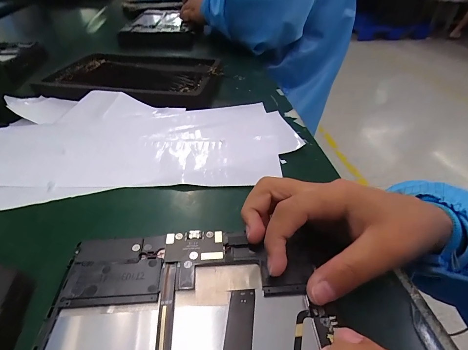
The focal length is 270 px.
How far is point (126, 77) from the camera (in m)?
0.40
